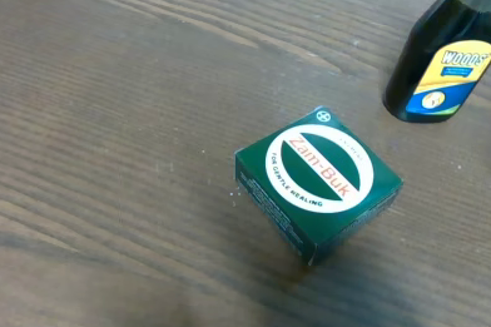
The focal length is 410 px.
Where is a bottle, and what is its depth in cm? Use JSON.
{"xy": [451, 48], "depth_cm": 22.2}
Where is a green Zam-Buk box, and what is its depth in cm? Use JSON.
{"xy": [318, 181], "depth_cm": 20.5}
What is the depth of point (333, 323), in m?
0.195
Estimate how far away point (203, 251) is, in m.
0.206
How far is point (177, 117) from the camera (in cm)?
24.8
